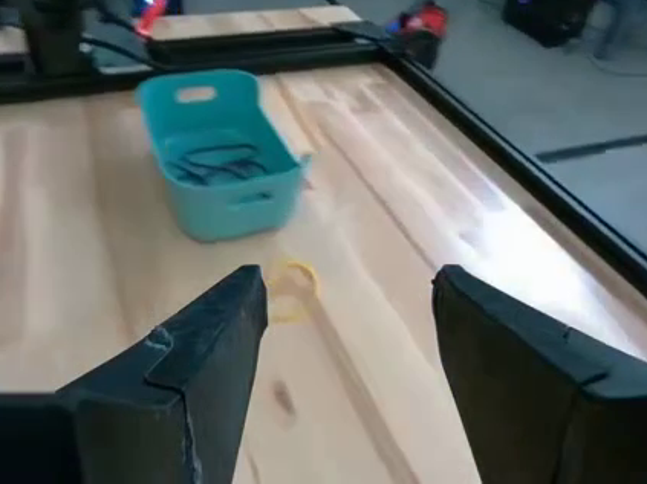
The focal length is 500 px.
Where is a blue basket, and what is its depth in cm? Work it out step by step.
Pixel: (205, 116)
Edge pixels: (163, 170), (276, 132)
Apparent size = sqrt((276 - 163)**2 + (170 - 132)**2) = 119 px
True size ~ 10.0 cm
Depth = focal length * true size / apparent size = 500 * 10.0 / 119 = 42.0 cm
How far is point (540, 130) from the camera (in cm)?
225.1
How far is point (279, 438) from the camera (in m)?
0.261
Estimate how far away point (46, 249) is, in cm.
34.2
